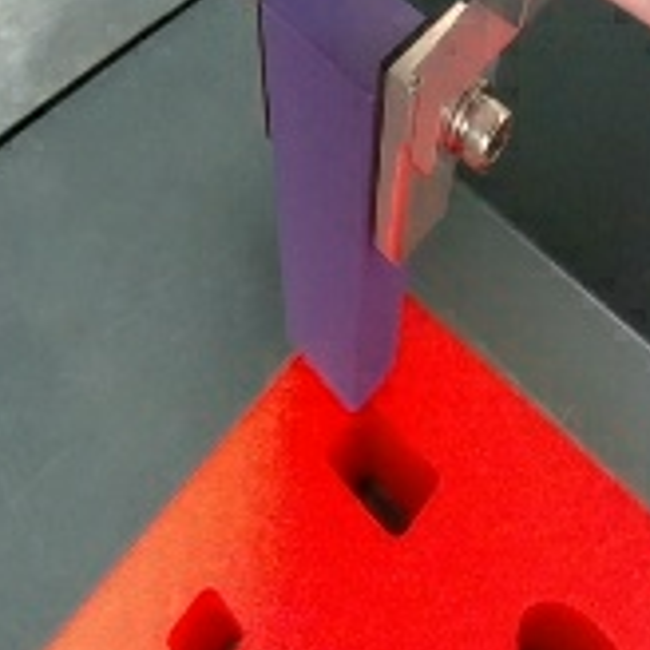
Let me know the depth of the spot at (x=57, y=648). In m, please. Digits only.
0.198
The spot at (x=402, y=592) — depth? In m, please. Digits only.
0.198
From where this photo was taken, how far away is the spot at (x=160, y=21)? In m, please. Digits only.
0.413
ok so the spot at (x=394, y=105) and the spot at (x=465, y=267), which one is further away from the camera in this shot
spot at (x=465, y=267)
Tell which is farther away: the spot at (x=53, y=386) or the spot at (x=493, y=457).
spot at (x=53, y=386)
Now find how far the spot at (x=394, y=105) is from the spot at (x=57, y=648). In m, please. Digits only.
0.167
